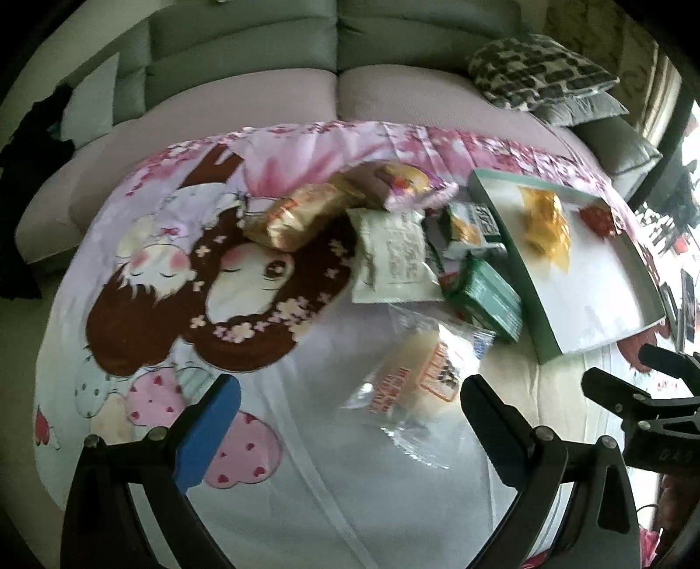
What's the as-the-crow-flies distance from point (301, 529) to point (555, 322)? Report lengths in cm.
27.2 cm.
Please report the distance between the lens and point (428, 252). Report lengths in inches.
8.8 in.
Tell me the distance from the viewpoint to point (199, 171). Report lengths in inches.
11.5 in.
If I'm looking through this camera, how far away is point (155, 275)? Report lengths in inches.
8.5 in.
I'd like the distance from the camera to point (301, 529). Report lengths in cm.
12.7 cm.
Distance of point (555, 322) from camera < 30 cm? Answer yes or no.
Yes.
